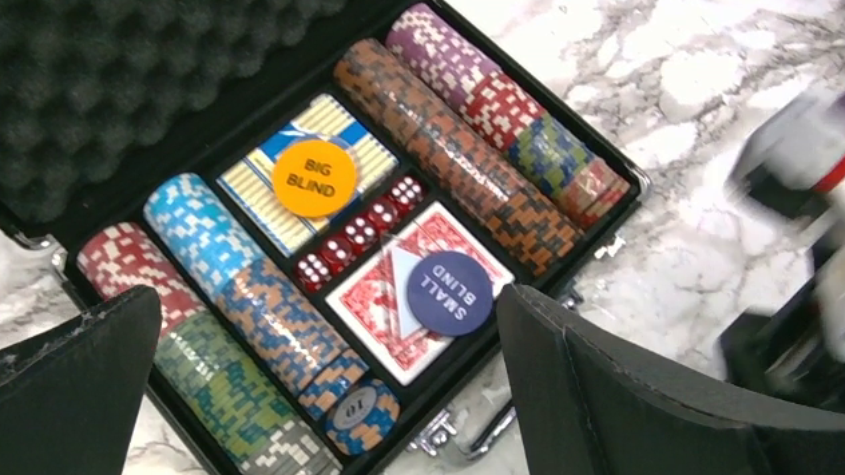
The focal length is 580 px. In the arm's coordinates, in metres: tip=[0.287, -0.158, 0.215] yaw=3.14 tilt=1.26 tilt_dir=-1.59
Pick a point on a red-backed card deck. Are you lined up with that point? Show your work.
Red-backed card deck: at (368, 297)
Spot straight below the gripper: (330, 378)
Error right in the image ≈ 0.021 m
Error up in the image ≈ 0.048 m
Image right, in the arm's axes = (cos(yaw), sin(yaw)) = (cos(3.14), sin(3.14)) = (-1.000, 0.002)
Image up, in the arm's axes = (-sin(yaw), cos(yaw)) = (-0.002, -1.000)
Move = error right × image right + error up × image up = 0.021 × (-1.000, 0.002) + 0.048 × (-0.002, -1.000) = (-0.021, -0.048) m
Goal = tip + move = (0.287, -0.158) + (-0.021, -0.048) = (0.266, -0.206) m
Length of the move = √((-0.021)² + (-0.048)²) = 0.052 m
Lined up (within 0.02 m)? 0.052 ≥ 0.02, so no
